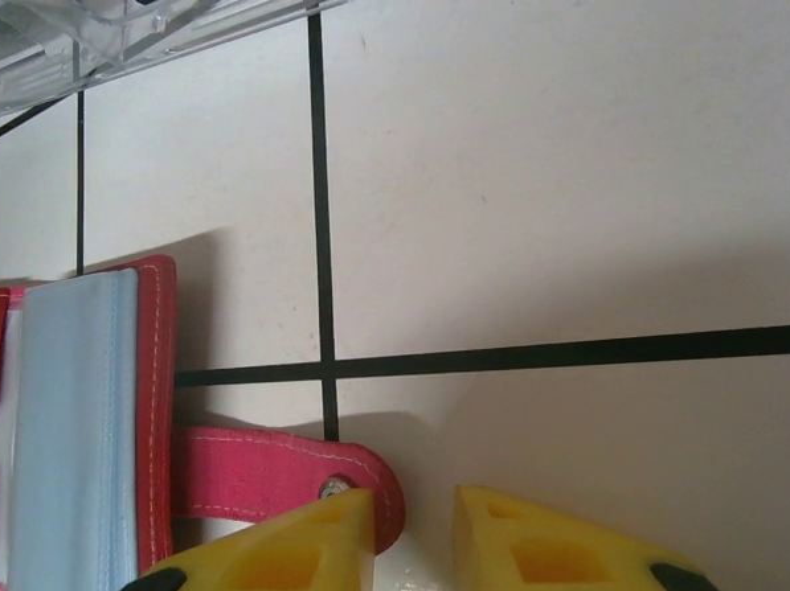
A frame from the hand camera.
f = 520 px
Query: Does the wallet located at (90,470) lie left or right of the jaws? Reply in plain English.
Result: Aligning the TCP with the wallet located at (90,470) requires a shift to the left.
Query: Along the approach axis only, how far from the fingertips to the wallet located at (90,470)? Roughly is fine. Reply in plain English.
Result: Moving straight along its axis, the tool tip reaches the level of the wallet located at (90,470) after 1 in.
